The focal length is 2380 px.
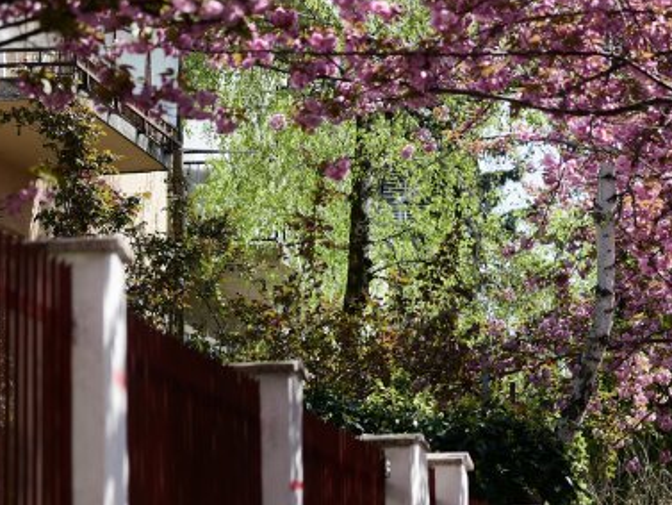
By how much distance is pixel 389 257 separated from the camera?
123 feet

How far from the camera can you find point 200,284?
28.9m

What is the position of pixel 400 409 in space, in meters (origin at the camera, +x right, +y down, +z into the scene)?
(0.60, 1.46, 22.06)

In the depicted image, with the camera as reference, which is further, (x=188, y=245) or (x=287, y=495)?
(x=188, y=245)

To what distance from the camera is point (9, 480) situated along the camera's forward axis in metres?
9.75

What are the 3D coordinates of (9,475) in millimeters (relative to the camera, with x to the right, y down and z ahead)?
(-1333, 911, 9747)

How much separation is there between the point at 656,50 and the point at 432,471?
4.08 metres

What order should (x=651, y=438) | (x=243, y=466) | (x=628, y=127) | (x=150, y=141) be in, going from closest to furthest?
(x=243, y=466), (x=628, y=127), (x=150, y=141), (x=651, y=438)

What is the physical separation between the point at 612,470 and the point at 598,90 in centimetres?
2475

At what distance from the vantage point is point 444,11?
16.2m

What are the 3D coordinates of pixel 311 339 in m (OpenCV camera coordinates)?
(-0.30, 1.05, 28.45)

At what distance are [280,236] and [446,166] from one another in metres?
4.66

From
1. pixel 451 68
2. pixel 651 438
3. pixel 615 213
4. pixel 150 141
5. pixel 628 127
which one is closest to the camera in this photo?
pixel 451 68

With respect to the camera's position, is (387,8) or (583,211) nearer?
(387,8)

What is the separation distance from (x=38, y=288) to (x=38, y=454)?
70cm

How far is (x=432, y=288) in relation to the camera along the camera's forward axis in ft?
98.8

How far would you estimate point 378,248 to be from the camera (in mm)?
39321

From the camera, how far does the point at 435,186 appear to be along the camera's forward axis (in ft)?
116

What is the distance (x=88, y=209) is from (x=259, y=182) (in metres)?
9.36

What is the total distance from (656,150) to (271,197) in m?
15.5

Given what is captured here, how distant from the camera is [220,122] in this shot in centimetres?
1398

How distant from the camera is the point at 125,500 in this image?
10.7 m

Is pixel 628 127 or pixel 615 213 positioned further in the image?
pixel 615 213
